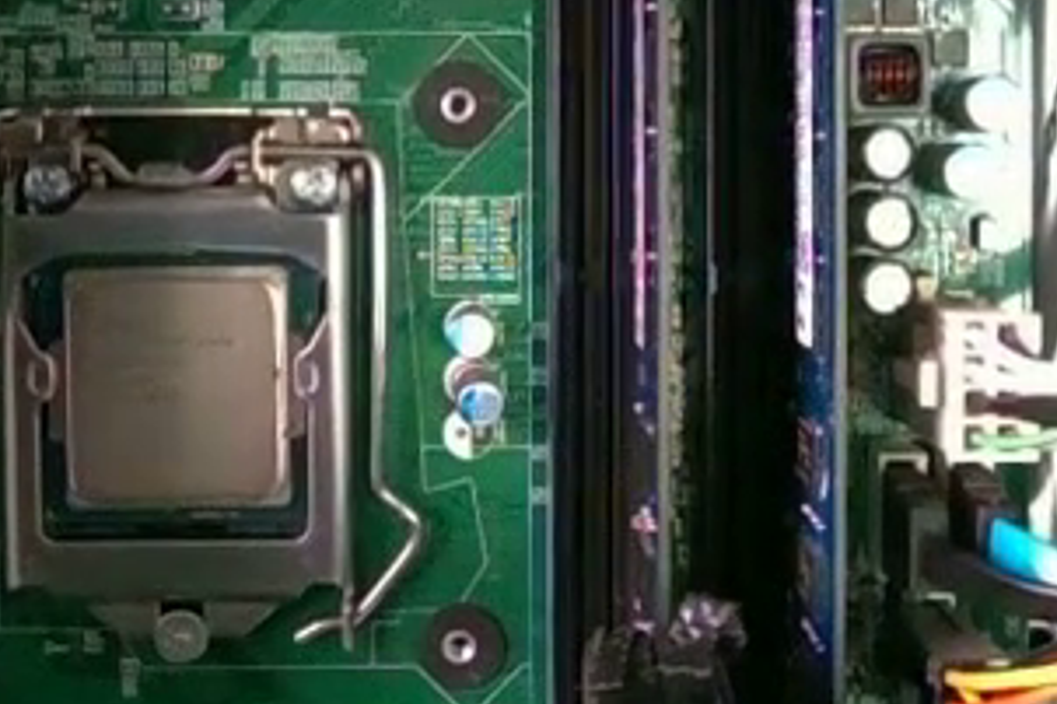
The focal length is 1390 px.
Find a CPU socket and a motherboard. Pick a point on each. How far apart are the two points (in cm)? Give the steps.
CPU socket: at (190, 292), depth: about 18.6 cm
Motherboard: at (1, 474), depth: about 18.9 cm
Offset in the image plane: about 3.7 cm
Depth offset = 18.9 - 18.6 = 0.3 cm
Straight-line distance = sqrt(offset in the image plane^2 + depth offset^2) = sqrt(3.7^2 + 0.3^2) = 3.7 cm
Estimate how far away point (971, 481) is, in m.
0.178
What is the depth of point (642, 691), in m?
0.134
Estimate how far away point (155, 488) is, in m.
0.185
